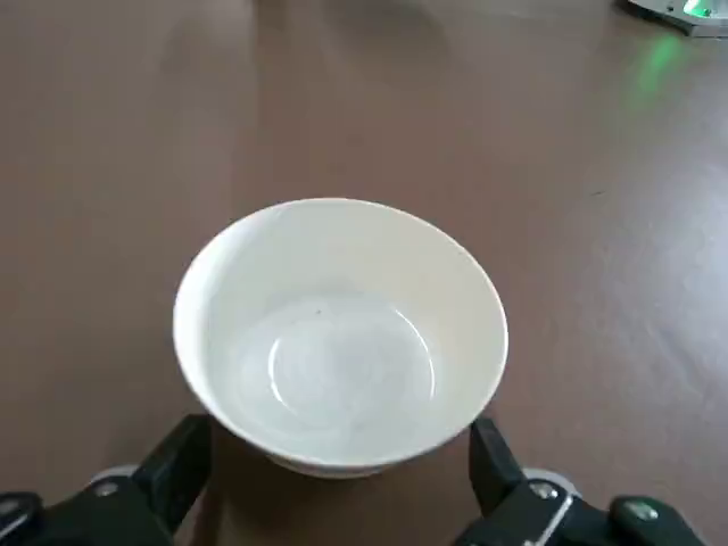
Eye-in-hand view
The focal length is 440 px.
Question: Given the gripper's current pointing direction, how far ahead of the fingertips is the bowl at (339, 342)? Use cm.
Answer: about 4.6 centimetres

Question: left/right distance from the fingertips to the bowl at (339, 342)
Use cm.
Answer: left by 0.5 centimetres

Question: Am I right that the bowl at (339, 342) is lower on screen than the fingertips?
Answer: no

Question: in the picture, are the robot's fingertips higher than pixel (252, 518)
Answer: yes

